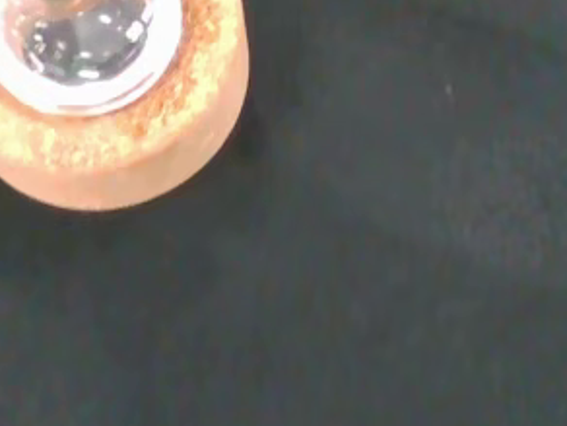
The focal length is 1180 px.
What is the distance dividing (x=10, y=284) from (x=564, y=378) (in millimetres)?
141

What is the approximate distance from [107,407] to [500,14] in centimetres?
14.6

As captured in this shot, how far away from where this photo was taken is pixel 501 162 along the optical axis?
0.309 meters

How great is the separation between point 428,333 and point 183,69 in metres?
0.089

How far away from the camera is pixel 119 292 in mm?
302

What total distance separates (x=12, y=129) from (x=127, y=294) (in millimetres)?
52

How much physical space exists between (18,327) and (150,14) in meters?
0.087

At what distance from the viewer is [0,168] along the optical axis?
292 millimetres

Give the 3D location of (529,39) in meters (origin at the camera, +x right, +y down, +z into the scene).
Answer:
(0.065, -0.046, 0.319)

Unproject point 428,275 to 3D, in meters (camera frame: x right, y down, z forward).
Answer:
(0.037, 0.016, 0.301)

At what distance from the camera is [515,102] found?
1.030 ft

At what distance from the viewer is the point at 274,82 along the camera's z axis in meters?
0.318

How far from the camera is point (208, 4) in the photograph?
288 millimetres

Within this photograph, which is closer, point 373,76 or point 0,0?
point 0,0

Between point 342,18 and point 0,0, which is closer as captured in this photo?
point 0,0

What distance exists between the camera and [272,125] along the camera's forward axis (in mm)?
314

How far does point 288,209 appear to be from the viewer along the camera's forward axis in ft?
1.008

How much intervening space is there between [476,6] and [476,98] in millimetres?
26

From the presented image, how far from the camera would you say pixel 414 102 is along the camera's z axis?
31.5cm

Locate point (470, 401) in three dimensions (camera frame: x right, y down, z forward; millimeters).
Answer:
(46, 46, 291)

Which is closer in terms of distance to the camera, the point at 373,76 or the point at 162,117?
the point at 162,117
